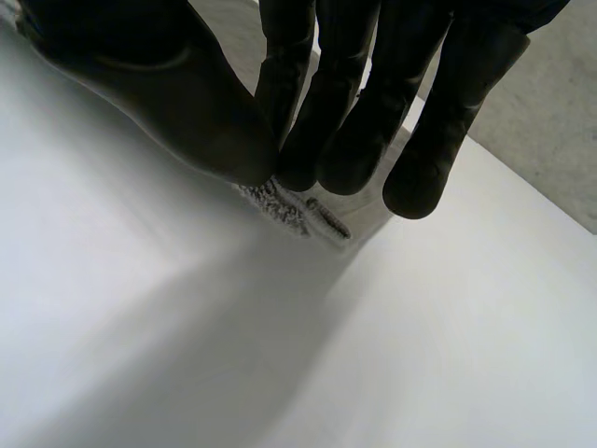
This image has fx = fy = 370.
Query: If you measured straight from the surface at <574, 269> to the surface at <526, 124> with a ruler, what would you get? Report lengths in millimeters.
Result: 226 mm.
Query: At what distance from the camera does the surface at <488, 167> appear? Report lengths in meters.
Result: 0.55 m.
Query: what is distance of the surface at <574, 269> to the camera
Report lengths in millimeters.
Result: 463 mm.
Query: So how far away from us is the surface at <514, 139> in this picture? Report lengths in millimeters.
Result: 568 mm.
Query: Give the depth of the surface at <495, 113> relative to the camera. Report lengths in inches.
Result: 22 in.
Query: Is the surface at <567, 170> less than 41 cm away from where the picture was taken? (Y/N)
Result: N.
